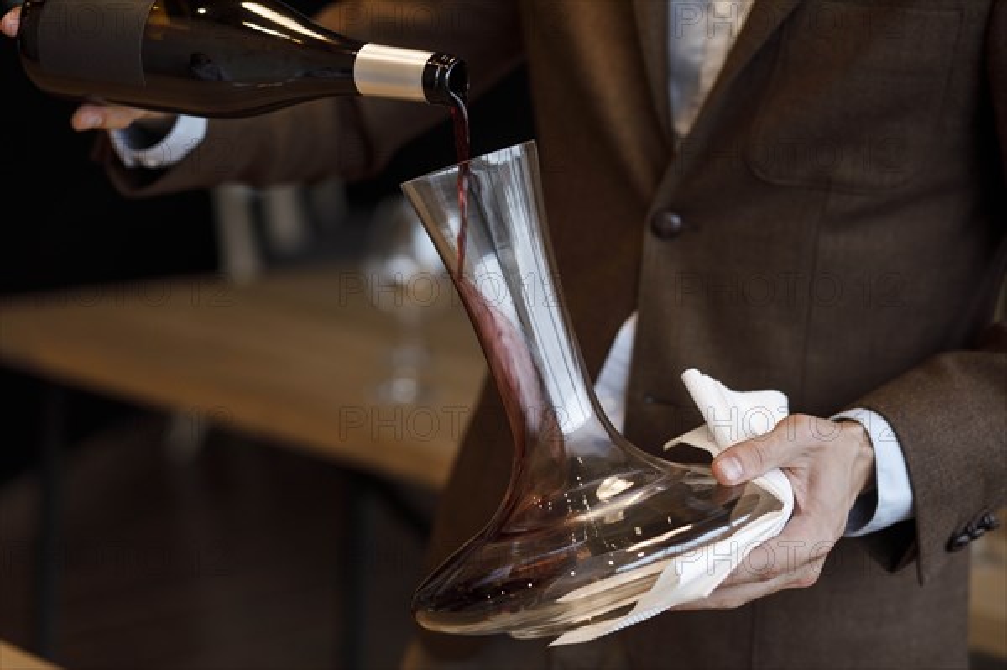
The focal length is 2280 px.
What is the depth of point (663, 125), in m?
1.35
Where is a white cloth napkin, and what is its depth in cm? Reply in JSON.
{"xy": [729, 551], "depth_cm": 111.6}
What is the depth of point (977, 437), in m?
1.27
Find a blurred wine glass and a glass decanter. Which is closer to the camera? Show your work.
Blurred wine glass: pixel (405, 298), depth ~ 259.7 cm
Glass decanter: pixel (558, 432), depth ~ 118.0 cm
Compare the depths: 118.0 < 259.7
Closer: glass decanter
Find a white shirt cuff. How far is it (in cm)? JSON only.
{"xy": [885, 479], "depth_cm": 124.3}
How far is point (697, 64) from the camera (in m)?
1.36
